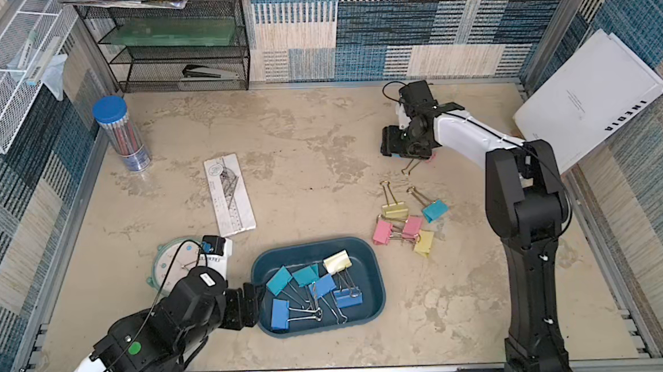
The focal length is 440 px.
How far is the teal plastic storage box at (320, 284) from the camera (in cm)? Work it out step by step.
Actual span ~ 17.1 cm
Edge pixels: (313, 240), (326, 329)
Span in pixels = sqrt((326 - 313)**2 + (329 - 240)**2) = 90 px
Depth = focal length * actual span / span in pixels = 440 * 17.1 / 90 = 83.6 cm
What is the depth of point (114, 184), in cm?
103.2
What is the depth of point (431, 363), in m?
0.790
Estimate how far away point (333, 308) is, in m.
0.840
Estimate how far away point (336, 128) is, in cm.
113.7
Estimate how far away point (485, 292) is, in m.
0.867
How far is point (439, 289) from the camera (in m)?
0.872
